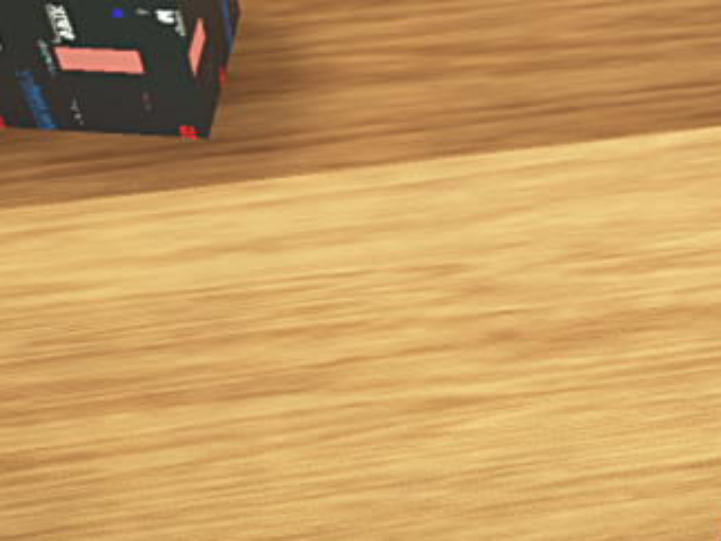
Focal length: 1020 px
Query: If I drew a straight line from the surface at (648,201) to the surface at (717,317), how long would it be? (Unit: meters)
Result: 0.107 meters
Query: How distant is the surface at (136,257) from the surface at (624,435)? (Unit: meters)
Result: 0.303 meters
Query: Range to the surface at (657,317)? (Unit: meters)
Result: 0.446 meters
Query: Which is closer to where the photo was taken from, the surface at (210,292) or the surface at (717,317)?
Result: the surface at (210,292)
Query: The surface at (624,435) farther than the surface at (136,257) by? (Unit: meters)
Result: 0.188 meters
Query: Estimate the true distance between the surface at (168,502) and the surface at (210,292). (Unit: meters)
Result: 0.197 meters
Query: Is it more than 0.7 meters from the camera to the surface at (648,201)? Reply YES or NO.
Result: NO
